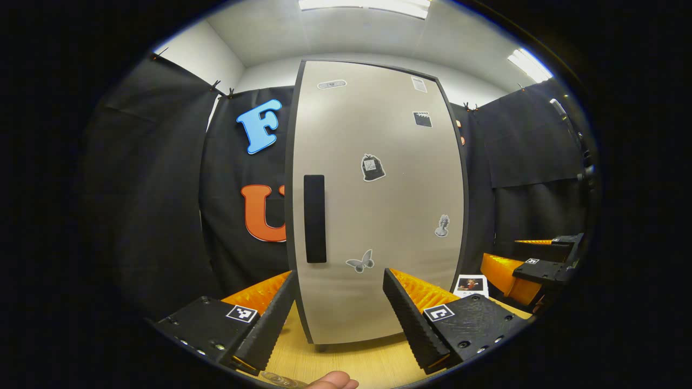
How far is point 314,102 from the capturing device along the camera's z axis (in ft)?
0.963

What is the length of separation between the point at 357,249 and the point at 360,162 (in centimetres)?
17.5

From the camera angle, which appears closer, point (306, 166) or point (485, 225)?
point (306, 166)

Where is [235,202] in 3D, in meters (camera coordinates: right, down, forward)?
(-0.489, 0.033, 0.667)

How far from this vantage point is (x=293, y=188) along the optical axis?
0.281 m

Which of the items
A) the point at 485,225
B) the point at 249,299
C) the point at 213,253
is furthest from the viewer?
the point at 485,225

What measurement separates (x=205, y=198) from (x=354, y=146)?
0.756 metres

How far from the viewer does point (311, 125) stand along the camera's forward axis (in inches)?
11.42

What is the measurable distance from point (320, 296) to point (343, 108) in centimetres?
41.7

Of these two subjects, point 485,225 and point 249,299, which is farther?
point 485,225

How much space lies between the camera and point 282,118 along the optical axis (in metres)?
0.730

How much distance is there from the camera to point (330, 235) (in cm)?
28.6

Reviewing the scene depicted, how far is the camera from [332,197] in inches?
11.41

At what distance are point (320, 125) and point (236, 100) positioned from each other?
0.855 metres

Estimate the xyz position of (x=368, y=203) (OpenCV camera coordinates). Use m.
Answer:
(0.041, 0.015, 0.298)

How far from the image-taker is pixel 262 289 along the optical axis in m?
0.100

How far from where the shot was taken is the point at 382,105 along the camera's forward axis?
12.29 inches

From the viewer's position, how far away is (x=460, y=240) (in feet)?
1.043

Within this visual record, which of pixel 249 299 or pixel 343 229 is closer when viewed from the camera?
pixel 249 299

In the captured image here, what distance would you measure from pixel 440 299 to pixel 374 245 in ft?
0.711

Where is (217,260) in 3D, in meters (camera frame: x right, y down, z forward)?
(-0.637, 0.364, 0.631)

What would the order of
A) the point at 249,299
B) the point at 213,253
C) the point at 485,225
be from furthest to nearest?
the point at 485,225
the point at 213,253
the point at 249,299

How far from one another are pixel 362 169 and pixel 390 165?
55mm
